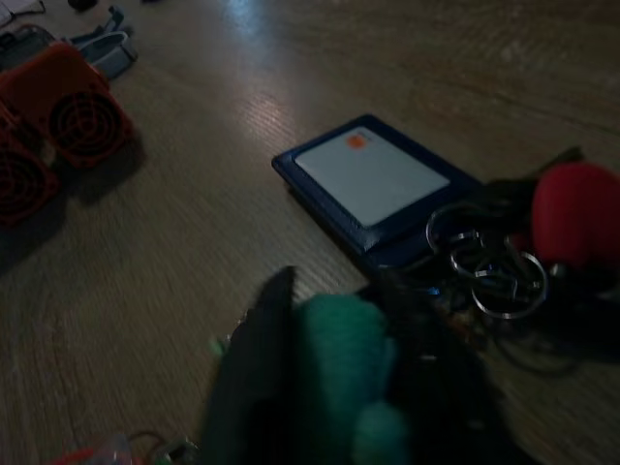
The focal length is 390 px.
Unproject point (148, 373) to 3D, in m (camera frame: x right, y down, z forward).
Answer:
(-0.073, 0.064, 0.176)

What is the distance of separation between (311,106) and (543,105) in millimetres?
141

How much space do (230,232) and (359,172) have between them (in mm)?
78

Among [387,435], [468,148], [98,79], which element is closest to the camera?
[387,435]

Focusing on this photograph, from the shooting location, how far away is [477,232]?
14.6 cm

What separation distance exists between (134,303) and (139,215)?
7.1cm

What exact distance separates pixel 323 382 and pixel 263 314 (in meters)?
0.021

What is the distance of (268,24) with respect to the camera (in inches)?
14.68

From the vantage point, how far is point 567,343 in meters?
0.131

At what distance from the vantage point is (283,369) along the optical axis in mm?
72

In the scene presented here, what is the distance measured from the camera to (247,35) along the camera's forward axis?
0.373 m

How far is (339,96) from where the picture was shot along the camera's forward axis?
0.869 feet

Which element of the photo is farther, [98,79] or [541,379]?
[98,79]

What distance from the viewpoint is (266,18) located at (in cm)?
38.2

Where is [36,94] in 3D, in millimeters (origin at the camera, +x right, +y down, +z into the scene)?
(-185, -95, 260)

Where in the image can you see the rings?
(484, 262)

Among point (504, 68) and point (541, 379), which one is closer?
point (541, 379)

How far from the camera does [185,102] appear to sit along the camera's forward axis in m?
0.332
